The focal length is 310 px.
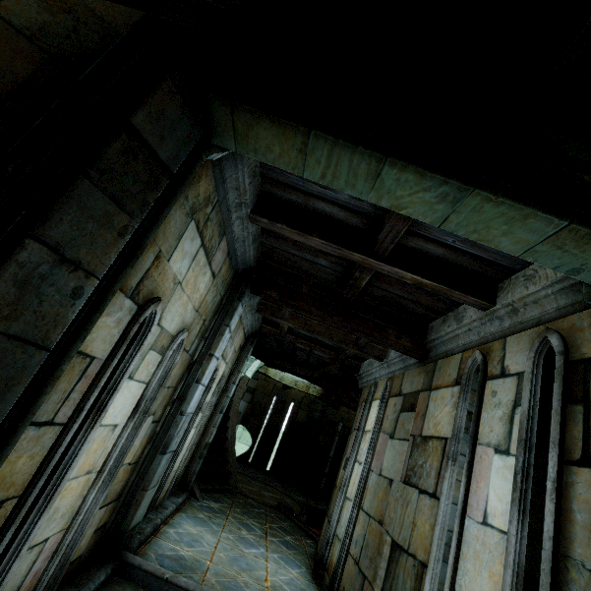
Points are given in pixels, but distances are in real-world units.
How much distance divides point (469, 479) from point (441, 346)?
1926 mm

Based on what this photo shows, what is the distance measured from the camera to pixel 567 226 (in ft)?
5.57

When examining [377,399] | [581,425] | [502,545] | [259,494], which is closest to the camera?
[581,425]

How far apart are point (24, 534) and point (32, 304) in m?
1.82

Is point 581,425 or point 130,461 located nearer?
point 581,425

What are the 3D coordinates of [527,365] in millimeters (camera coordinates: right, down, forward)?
(2057, 619, 2827)

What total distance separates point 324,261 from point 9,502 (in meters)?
3.80

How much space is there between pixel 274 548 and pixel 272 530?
1.08 m

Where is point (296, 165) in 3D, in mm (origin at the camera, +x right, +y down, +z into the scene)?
(2, -826, 2014)

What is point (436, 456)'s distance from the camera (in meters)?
3.70

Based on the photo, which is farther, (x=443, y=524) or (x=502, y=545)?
(x=443, y=524)

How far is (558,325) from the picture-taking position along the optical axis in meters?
2.73

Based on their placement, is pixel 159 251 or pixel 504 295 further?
pixel 504 295

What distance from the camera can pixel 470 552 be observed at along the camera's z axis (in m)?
2.66

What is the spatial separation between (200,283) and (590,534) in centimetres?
354

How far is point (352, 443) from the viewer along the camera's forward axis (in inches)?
276

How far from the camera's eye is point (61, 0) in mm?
1601

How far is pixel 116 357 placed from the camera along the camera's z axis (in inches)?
87.7

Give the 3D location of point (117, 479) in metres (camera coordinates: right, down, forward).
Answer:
(-1.88, 1.93, 3.25)

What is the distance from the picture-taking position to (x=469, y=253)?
328 centimetres

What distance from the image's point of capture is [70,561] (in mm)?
2769

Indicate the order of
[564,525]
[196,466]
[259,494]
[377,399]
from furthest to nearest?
1. [259,494]
2. [196,466]
3. [377,399]
4. [564,525]

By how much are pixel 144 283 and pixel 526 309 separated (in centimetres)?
346
